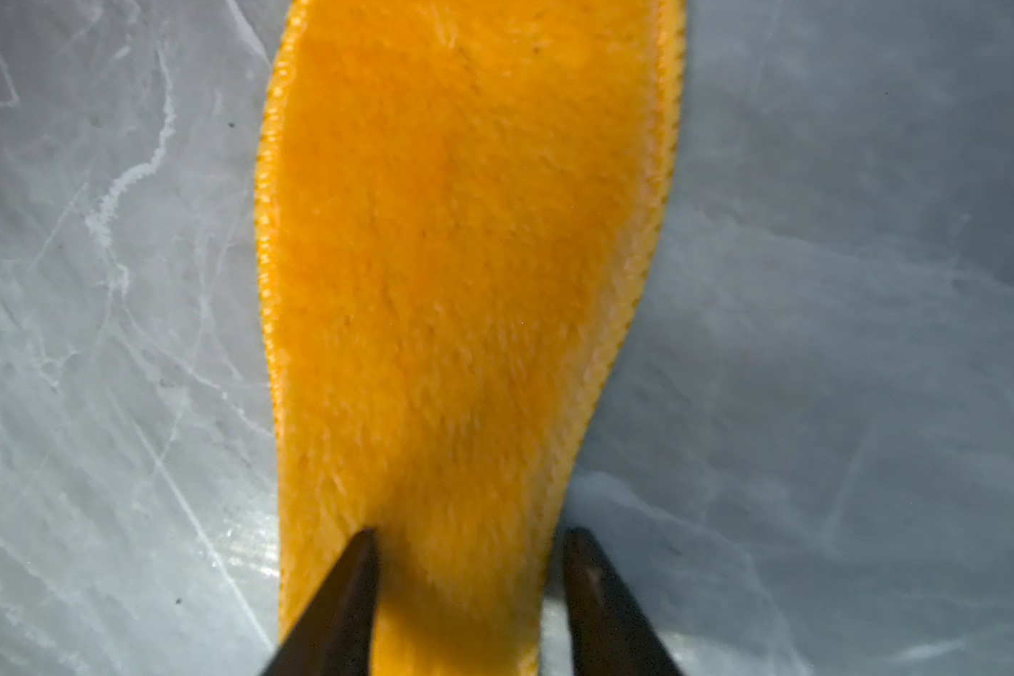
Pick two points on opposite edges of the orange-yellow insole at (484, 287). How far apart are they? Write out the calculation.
True span ≈ 7.6 cm
Opposite edges: (261, 269), (637, 300)
Span in the image = √((637 − 261)² + (300 − 269)²) = 377 px
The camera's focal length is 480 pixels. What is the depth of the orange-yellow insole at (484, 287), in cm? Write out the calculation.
Depth = focal length × true span / span in the image = 480 × 7.6 / 377 = 9.7 cm
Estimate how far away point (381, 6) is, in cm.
9.5
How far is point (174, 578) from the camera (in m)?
0.114
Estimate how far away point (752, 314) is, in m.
0.092
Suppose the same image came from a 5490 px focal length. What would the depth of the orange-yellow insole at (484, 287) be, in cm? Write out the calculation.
Depth = focal length × true span / span in the image = 5490 × 7.6 / 377 = 110.7 cm
